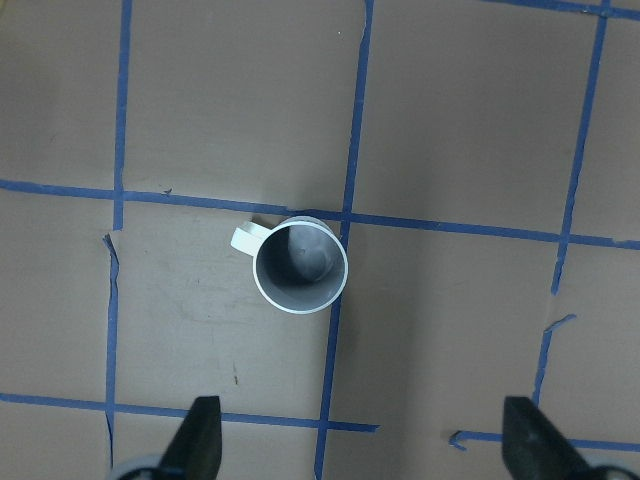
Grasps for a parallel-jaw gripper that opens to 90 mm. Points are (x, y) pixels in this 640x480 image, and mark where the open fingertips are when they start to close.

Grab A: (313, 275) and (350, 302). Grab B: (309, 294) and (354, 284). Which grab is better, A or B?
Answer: A

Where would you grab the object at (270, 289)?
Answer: [[263, 299], [353, 265]]

